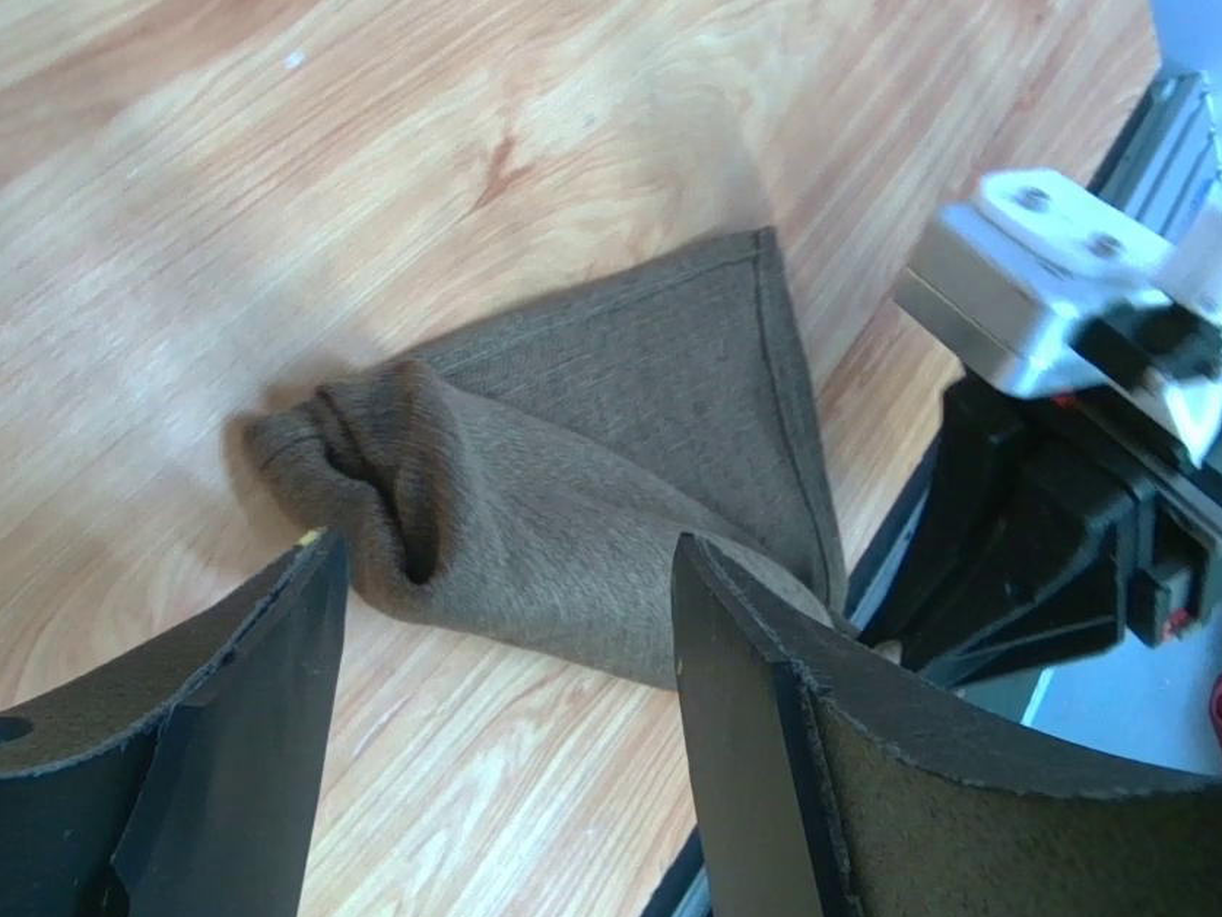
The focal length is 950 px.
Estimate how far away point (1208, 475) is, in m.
0.230
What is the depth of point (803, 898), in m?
0.082
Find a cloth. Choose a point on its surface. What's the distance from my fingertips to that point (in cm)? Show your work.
Where the fingertips would meet: pixel (509, 562), depth ≈ 14.9 cm
Cloth: pixel (594, 427), depth ≈ 27.0 cm
Ahead = object depth − fingertip depth = 27.0 − 14.9 = 12.1 cm
Right of the fingertips ≈ 2.4 cm
Down from the fingertips ≈ -2.3 cm
Straight-line distance = √(ahead² + right² + down²) = √(12.1² + 2.4² + (-2.3)²) = 12.5 cm
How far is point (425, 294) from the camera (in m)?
0.232
